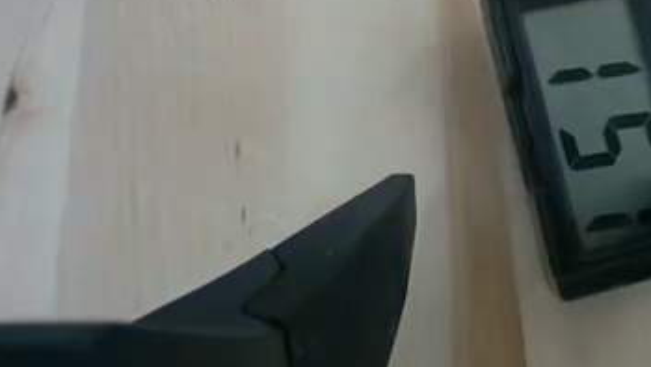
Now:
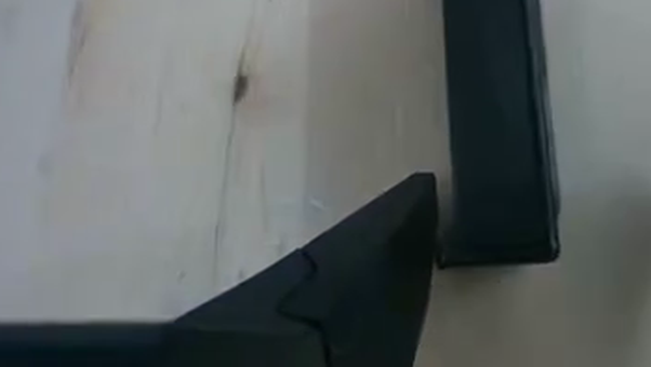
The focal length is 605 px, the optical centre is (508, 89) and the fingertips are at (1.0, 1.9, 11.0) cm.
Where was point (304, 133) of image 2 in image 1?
[69, 140]
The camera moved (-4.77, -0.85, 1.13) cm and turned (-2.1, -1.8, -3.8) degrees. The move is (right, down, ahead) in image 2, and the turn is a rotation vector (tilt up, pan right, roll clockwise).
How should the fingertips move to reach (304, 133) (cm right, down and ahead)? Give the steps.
Same point in image 1: (69, 140)
Lens distortion: small
With the camera's turn undone = (69, 140) rotated by (2.1, 1.8, 3.8) degrees = (96, 89)
Disparity in x = 96 - 304 = -208 px
Pixels from centre = 96 - 508 = -412 px
Depth = (focal length × move right - pixels from centre × move ahead) / disparity = (605 × (-4.77) - (-412) × 1.13) / (-208) = (-2885.85 - (-465.56)) / (-208) = -2420.29 / (-208) = 11.6 cm
Right of the camera = (x - centre x) × depth / focal length = (304 - 508) × 11.6 / 605 = -3.9 cm
Down from the camera = (y - centre y) × depth / focal length = (133 - 89) × 11.6 / 605 = 0.8 cm
From the fingertips = (right, down, depth) - fingertips = (-3.9, 0.8, 11.6) - (1.0, 1.9, 11.0) = (-4.9, -1.1, 0.6) cm
Between the fingers? maybe
